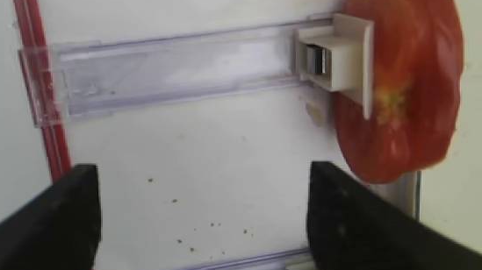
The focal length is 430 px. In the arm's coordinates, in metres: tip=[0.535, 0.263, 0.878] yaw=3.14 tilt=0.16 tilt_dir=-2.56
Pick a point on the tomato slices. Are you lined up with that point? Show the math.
Tomato slices: pixel (399, 72)
Where the gripper would land: (175, 90)
Error right in the image ≈ 0.084 m
Error up in the image ≈ 0.020 m
Image right, in the arm's axes = (cos(yaw), sin(yaw)) = (cos(3.14), sin(3.14)) = (-1.000, 0.002)
Image up, in the arm's axes = (-sin(yaw), cos(yaw)) = (-0.002, -1.000)
Move = error right * image right + error up * image up = 0.084 * (-1.000, 0.002) + 0.020 * (-0.002, -1.000) = (-0.084, -0.020) m
Goal = tip + move = (0.535, 0.263) + (-0.084, -0.020) = (0.451, 0.243) m
Distance to move = sqrt((-0.084)^2 + (-0.020)^2) = 0.086 m
Lined up (within 0.02 m)? 0.086 >= 0.02, so no
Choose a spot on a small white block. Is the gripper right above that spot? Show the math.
Small white block: pixel (341, 62)
Where the gripper would land: (175, 90)
Error right in the image ≈ 0.066 m
Error up in the image ≈ 0.022 m
Image right, in the arm's axes = (cos(yaw), sin(yaw)) = (cos(3.14), sin(3.14)) = (-1.000, 0.002)
Image up, in the arm's axes = (-sin(yaw), cos(yaw)) = (-0.002, -1.000)
Move = error right * image right + error up * image up = 0.066 * (-1.000, 0.002) + 0.022 * (-0.002, -1.000) = (-0.066, -0.022) m
Goal = tip + move = (0.535, 0.263) + (-0.066, -0.022) = (0.469, 0.241) m
Distance to move = sqrt((-0.066)^2 + (-0.022)^2) = 0.070 m
Lined up (within 0.02 m)? 0.070 >= 0.02, so no
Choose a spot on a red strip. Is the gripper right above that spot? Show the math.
Red strip: pixel (30, 88)
Where the gripper would land: (175, 90)
Error right in the image ≈ -0.072 m
Error up in the image ≈ 0.003 m
Image right, in the arm's axes = (cos(yaw), sin(yaw)) = (cos(3.14), sin(3.14)) = (-1.000, 0.002)
Image up, in the arm's axes = (-sin(yaw), cos(yaw)) = (-0.002, -1.000)
Move = error right * image right + error up * image up = -0.072 * (-1.000, 0.002) + 0.003 * (-0.002, -1.000) = (0.072, -0.003) m
Goal = tip + move = (0.535, 0.263) + (0.072, -0.003) = (0.607, 0.260) m
Distance to move = sqrt(0.072^2 + (-0.003)^2) = 0.072 m
Lined up (within 0.02 m)? 0.072 >= 0.02, so no
